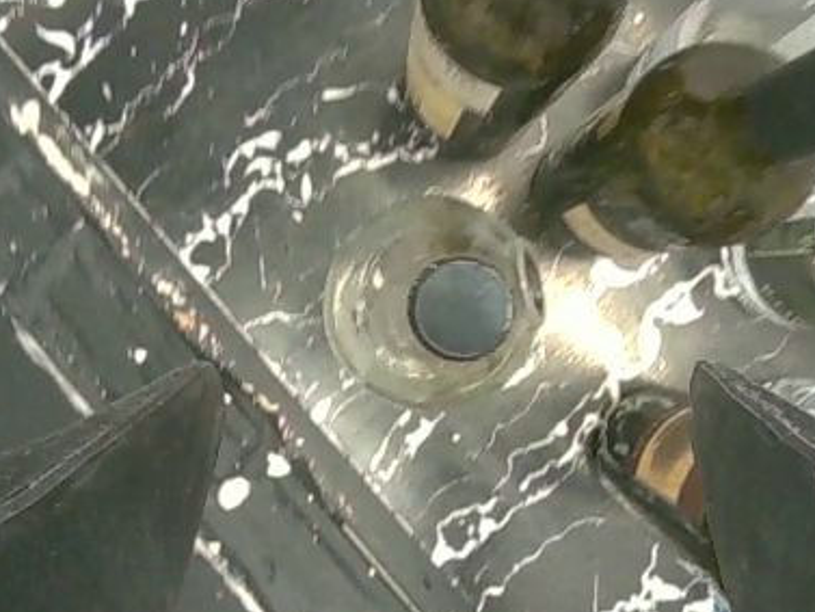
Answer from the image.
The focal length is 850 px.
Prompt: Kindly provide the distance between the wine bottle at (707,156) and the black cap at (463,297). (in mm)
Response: Roughly 107 mm.

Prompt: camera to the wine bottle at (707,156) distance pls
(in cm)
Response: The depth is 28.0 cm.

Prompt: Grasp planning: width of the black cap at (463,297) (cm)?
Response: About 2.8 cm, judging by the image.

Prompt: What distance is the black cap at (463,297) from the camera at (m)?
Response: It's roughly 0.225 m from the lens.

